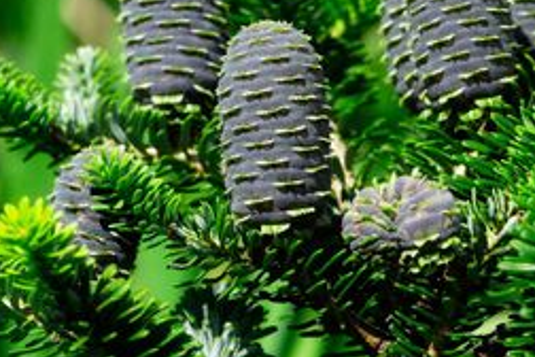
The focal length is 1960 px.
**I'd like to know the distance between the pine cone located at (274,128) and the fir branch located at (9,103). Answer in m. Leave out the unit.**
0.083

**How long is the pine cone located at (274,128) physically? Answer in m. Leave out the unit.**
0.052

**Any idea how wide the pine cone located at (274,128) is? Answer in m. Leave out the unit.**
0.027

